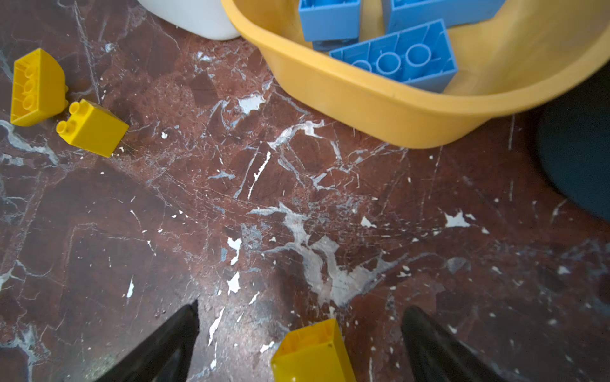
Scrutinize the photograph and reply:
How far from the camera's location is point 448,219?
0.125 m

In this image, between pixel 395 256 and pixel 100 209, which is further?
pixel 100 209

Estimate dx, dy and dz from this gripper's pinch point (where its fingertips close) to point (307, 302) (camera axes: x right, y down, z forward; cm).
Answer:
(0.8, 1.3, 3.8)

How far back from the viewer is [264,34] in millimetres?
93

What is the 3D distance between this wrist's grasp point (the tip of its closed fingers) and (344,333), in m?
0.050

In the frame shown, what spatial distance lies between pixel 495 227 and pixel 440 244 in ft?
0.098

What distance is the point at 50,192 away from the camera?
19.4cm

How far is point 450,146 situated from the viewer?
132 millimetres

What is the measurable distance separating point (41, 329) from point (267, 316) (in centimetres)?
18.9

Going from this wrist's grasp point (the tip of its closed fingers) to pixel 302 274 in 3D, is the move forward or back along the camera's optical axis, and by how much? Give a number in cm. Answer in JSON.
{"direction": "forward", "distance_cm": 4.2}

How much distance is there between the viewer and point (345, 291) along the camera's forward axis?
0.424 ft

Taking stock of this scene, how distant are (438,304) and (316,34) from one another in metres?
0.158

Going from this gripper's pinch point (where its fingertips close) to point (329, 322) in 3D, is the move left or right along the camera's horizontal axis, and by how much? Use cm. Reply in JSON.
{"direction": "right", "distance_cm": 2.0}

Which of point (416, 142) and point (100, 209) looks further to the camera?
point (100, 209)

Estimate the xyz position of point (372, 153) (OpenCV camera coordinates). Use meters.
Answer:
(0.050, -0.024, 0.141)

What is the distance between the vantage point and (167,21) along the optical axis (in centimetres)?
18.8

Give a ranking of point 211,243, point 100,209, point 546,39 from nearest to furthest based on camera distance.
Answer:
1. point 546,39
2. point 211,243
3. point 100,209

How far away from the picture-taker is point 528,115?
0.413 feet

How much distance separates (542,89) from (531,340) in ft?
0.376

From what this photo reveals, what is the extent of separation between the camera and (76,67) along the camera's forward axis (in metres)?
0.218

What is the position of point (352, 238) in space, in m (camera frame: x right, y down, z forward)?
(0.035, 0.027, 0.134)

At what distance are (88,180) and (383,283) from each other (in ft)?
0.813

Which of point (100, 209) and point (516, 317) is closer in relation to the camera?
point (516, 317)

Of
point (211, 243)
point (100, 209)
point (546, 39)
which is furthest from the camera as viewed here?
point (100, 209)

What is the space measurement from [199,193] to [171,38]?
0.474 ft

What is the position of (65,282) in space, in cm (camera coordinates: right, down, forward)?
(-18.7, 6.8, 17.3)

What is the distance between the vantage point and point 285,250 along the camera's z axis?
0.463ft
